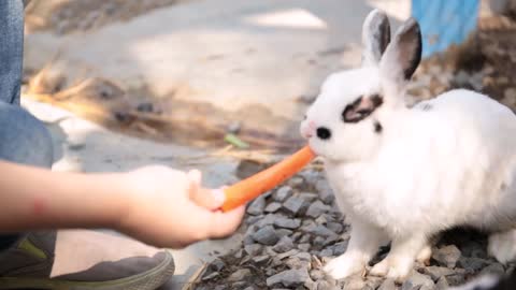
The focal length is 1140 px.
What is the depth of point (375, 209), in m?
1.073
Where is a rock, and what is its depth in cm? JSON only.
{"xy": [289, 278], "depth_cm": 116.3}
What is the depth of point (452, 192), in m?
1.093
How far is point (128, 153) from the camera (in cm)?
151.3
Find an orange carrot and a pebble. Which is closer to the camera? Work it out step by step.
Orange carrot: at (266, 179), depth ≈ 102.5 cm
Pebble: at (438, 272), depth ≈ 114.6 cm
Depths: 102.5 < 114.6
Closer: orange carrot
